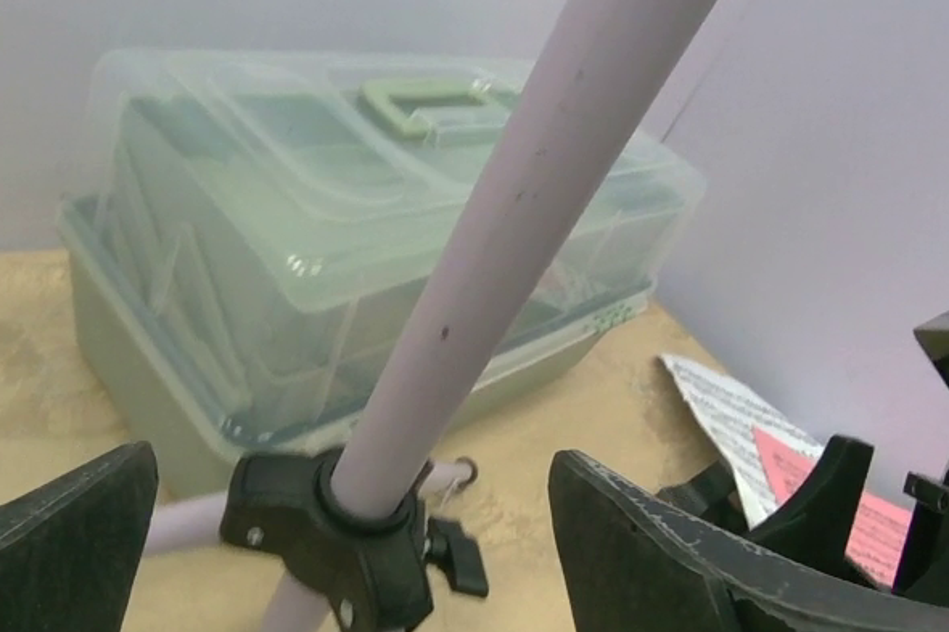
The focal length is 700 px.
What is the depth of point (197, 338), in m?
0.33
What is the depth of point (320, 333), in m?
0.31
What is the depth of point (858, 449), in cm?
28.4
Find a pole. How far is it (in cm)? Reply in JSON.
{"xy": [639, 2], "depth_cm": 9.4}
